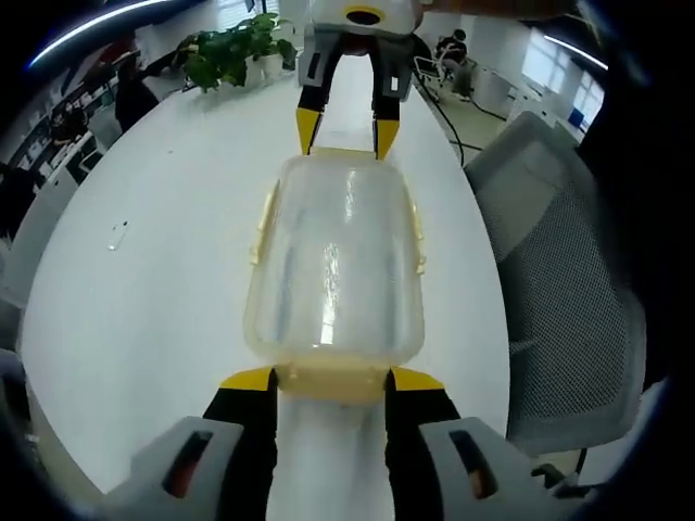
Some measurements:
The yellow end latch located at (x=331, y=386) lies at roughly 0.111 m from the camera.
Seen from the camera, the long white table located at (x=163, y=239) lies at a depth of 0.256 m.
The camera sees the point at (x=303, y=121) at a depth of 0.175 m.
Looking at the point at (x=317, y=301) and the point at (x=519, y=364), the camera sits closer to the point at (x=317, y=301).
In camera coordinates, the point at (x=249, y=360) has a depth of 0.190 m.
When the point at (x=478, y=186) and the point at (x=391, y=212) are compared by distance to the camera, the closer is the point at (x=391, y=212).
